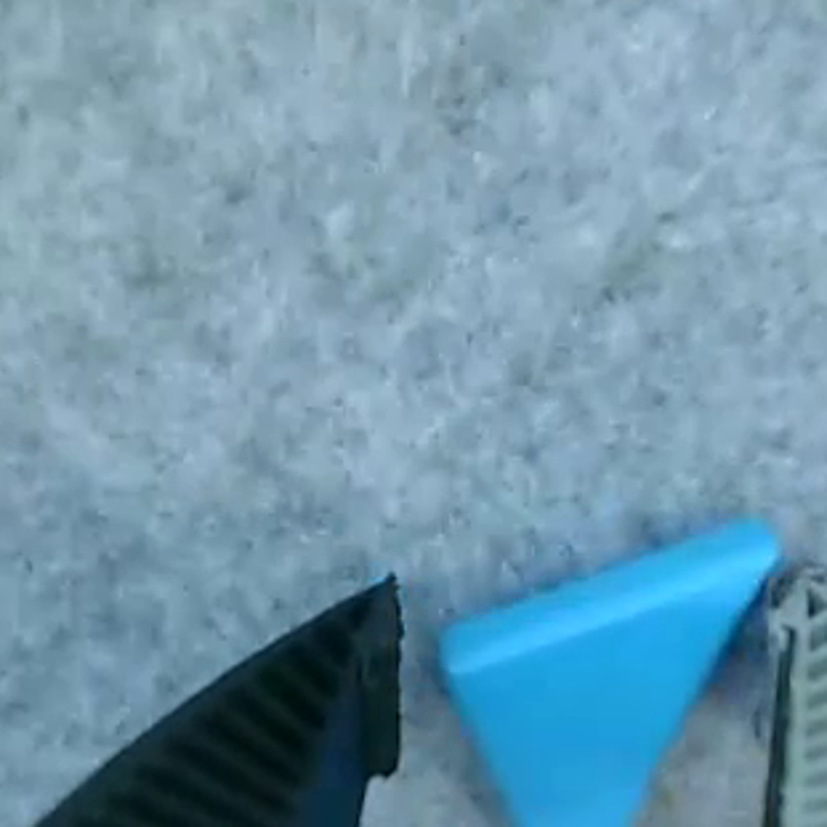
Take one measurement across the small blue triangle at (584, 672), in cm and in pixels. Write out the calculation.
Physical span ≈ 2.2 cm
Opposite edges: (481, 614), (680, 727)
Span in the image = √((680 − 481)² + (727 − 614)²) = 229 px
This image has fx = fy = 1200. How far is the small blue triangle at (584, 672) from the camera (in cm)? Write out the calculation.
Depth = focal length × physical span ÷ span in the image = 1200 × 2.2 ÷ 229 = 11.5 cm
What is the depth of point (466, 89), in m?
0.103
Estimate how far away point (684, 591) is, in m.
0.112
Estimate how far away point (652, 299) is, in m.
0.109
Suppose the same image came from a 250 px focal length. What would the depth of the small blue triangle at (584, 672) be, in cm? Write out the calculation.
Depth = focal length × physical span ÷ span in the image = 250 × 2.2 ÷ 229 = 2.4 cm
